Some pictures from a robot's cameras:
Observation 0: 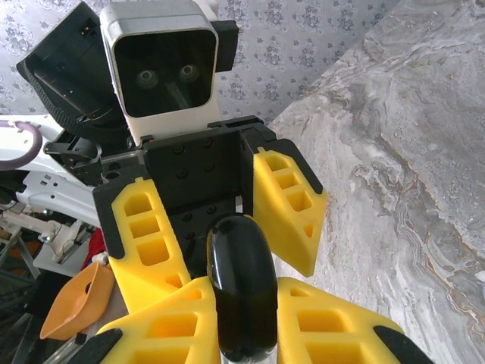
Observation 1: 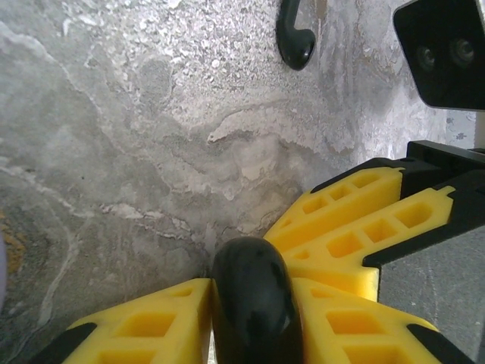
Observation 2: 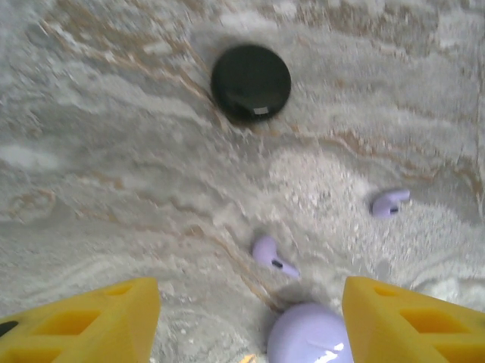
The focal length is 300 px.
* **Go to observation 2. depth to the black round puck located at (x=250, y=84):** 17.4cm
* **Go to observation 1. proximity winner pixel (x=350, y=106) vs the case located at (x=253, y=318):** the case located at (x=253, y=318)
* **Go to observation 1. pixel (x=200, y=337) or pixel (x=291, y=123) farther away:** pixel (x=291, y=123)
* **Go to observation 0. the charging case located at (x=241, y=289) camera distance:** 7.7cm
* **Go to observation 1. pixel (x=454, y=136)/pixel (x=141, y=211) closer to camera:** pixel (x=141, y=211)
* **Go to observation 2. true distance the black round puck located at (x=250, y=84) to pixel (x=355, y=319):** 13.7cm
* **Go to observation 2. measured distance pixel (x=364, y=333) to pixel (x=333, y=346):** 10.8cm
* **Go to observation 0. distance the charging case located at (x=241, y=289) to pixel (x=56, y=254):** 151.1cm
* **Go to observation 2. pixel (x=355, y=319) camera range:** 7.6cm
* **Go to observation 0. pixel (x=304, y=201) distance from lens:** 13.4cm
